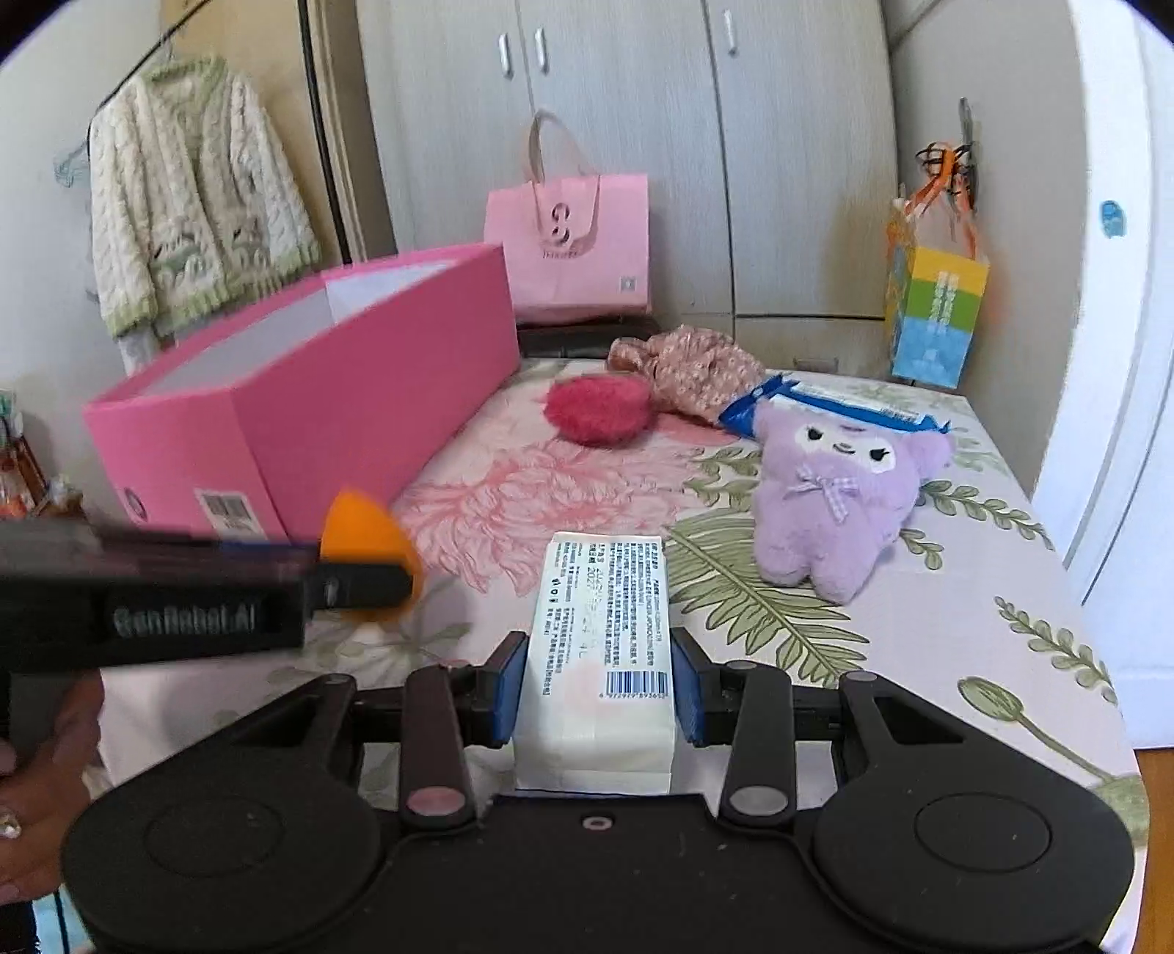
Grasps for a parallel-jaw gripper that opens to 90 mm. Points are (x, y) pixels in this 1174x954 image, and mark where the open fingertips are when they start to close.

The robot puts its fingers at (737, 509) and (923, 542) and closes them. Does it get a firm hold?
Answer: Yes

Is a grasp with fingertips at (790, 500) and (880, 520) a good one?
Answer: No

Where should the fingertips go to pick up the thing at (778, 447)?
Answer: [[744, 494], [925, 528]]

